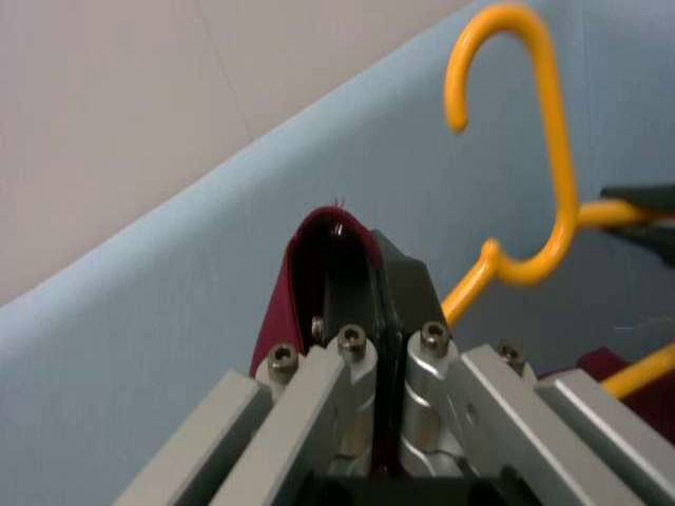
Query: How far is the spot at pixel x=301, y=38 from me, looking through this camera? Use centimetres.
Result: 61.1 cm.
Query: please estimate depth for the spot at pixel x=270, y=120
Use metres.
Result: The spot at pixel x=270, y=120 sits about 0.642 m away.
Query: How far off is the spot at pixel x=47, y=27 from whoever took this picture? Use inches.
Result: Maybe 20.0 in.
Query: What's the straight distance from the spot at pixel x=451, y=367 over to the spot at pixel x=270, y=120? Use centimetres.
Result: Somewhere around 61.4 cm.
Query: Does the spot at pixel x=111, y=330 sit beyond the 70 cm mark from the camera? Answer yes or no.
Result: No.
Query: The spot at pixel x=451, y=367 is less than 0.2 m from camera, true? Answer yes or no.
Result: Yes.
